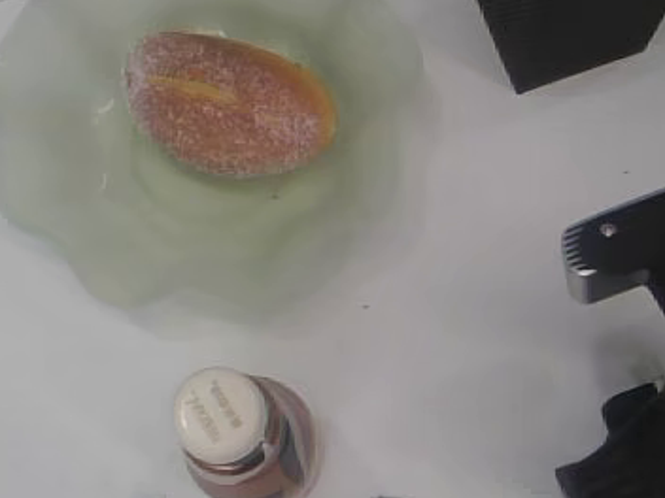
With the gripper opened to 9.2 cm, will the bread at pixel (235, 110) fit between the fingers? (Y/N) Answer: Y
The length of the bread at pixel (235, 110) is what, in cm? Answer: ~11.0 cm
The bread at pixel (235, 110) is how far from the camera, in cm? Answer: ~44.9 cm
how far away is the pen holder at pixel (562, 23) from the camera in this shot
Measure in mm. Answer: ~437 mm
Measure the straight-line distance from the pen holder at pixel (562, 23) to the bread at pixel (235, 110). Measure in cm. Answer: ~15.8 cm
